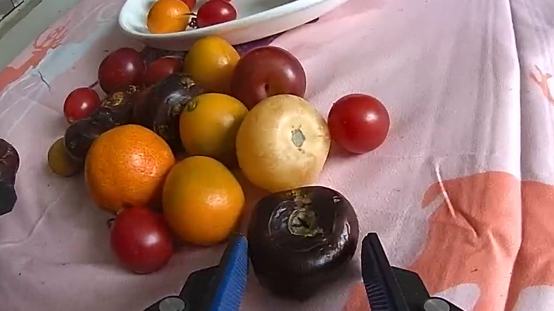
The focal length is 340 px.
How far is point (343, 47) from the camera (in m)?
0.229
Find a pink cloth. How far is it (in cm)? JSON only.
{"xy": [522, 205], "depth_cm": 13.0}
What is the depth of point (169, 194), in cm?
13.2
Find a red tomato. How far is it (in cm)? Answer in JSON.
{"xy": [357, 118], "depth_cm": 15.0}
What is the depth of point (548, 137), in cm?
15.1
